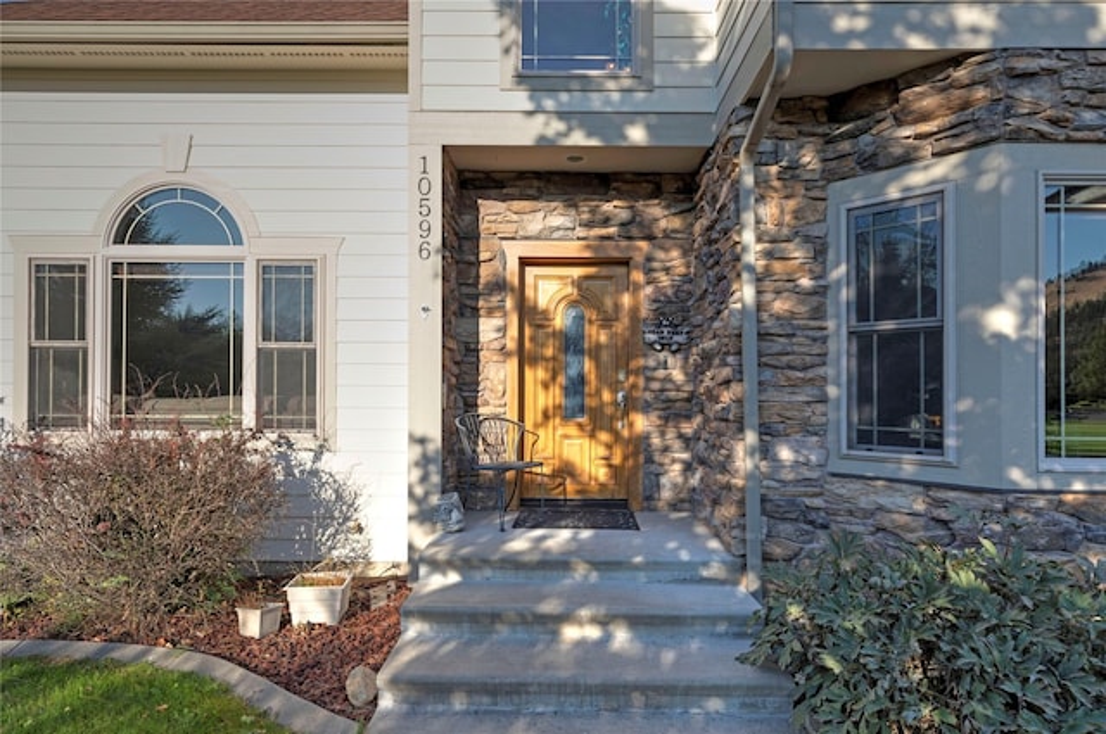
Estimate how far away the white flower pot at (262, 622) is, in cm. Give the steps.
Edge pixels: (235, 610), (283, 610)
Physical size ≈ 26.7 cm
Size in the image = 283 − 235 = 48 px
Focal length ≈ 630 px
Depth = focal length × physical size / size in the image = 630 × 26.7 / 48 = 350.4 cm
